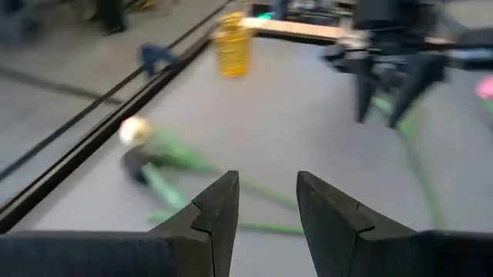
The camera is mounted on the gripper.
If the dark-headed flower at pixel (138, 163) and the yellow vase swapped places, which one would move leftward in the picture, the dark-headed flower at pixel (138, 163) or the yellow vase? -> the yellow vase
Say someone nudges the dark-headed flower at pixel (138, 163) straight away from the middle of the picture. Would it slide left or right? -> left
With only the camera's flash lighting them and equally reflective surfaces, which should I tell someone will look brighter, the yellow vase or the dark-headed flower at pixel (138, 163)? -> the dark-headed flower
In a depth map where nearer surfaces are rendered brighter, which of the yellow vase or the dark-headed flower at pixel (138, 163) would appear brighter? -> the dark-headed flower
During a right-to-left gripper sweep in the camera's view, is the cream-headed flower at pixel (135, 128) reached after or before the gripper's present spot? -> after
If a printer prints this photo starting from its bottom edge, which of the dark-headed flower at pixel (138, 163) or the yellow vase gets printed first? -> the dark-headed flower
